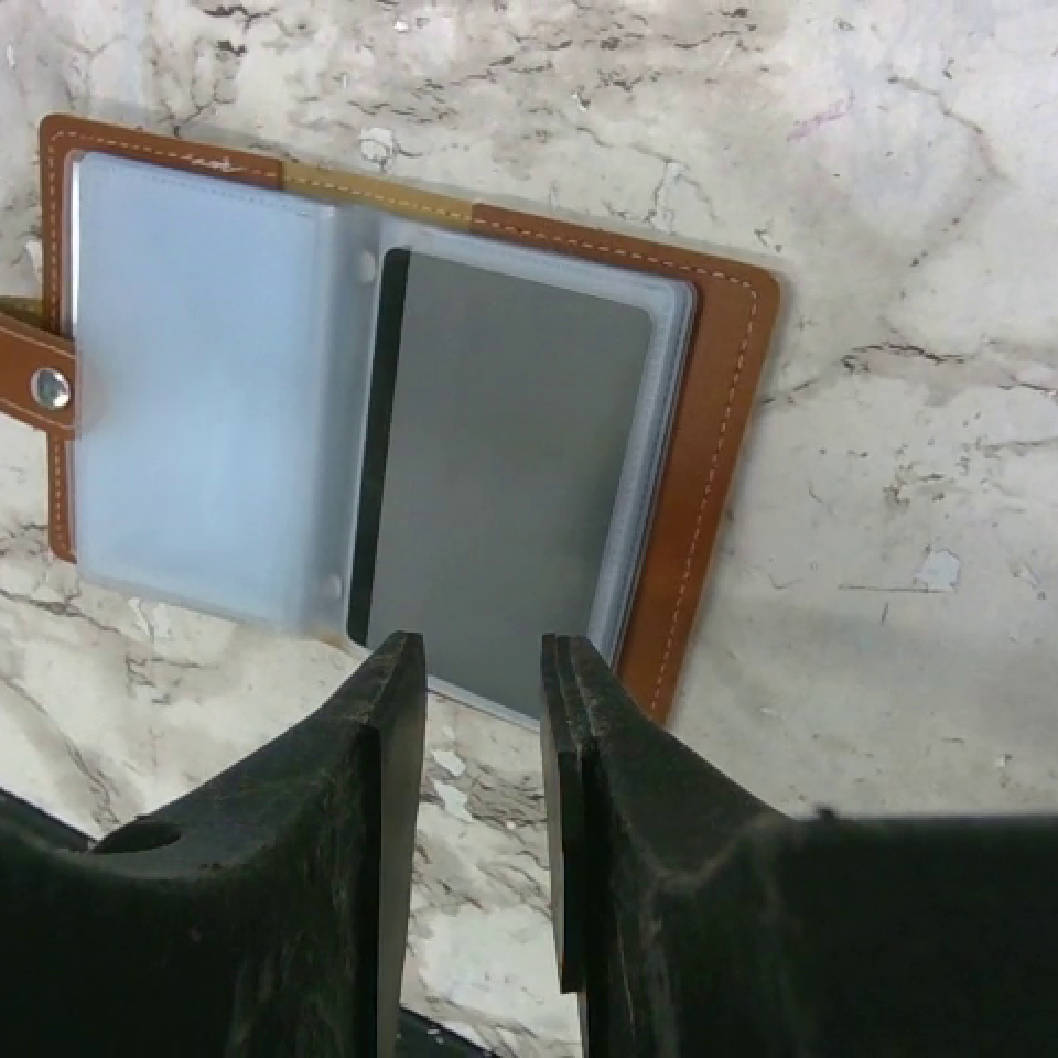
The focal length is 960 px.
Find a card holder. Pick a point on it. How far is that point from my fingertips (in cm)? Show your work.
Where the fingertips would meet: at (485, 653), depth ≈ 14.9 cm
Card holder: at (382, 391), depth ≈ 18.6 cm
Forward = object depth - fingertip depth = 18.6 - 14.9 = 3.7 cm
Right of the fingertips ≈ -2.2 cm
Down from the fingertips ≈ -4.6 cm
Total distance = √(forward² + right² + down²) = √(3.7² + (-2.2)² + (-4.6)²) = 6.3 cm
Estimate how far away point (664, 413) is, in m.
0.17
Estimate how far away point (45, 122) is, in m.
0.20
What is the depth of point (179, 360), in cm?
19.8
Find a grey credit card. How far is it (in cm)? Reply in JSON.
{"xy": [505, 353], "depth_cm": 17.3}
